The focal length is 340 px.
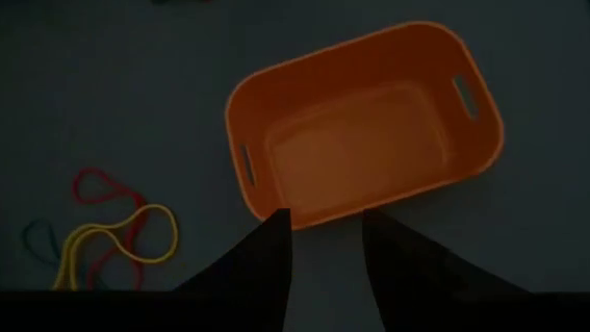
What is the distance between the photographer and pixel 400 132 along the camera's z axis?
0.833 ft

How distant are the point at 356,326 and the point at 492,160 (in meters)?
0.138

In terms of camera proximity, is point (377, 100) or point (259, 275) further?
point (377, 100)

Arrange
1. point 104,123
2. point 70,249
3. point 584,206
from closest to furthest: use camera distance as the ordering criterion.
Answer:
point 584,206 → point 70,249 → point 104,123

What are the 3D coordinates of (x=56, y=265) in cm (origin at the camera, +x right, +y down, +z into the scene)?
(-19.2, 8.1, 27.2)

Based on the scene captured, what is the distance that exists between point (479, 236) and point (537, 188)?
5.4cm

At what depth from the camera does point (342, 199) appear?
24.8 centimetres

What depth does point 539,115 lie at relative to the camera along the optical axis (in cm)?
24.6

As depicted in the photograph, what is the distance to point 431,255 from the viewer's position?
0.071 metres

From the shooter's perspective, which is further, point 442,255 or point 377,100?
point 377,100

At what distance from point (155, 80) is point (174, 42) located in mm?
41

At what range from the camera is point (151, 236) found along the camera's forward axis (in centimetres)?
26.6

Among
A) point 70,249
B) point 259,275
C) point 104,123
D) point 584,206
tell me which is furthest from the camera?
point 104,123

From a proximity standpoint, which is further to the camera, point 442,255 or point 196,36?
point 196,36

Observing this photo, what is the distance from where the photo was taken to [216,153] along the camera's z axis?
0.909 ft

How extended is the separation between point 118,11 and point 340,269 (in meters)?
0.320

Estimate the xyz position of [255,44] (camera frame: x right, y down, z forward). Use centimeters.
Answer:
(-3.5, -10.8, 29.9)

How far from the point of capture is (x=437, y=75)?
0.235 meters

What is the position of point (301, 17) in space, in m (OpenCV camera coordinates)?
(0.006, -0.133, 0.299)

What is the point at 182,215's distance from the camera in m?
0.267

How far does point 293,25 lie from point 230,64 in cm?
6.6

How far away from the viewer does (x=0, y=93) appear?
0.327 meters

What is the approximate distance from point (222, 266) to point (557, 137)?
272 mm
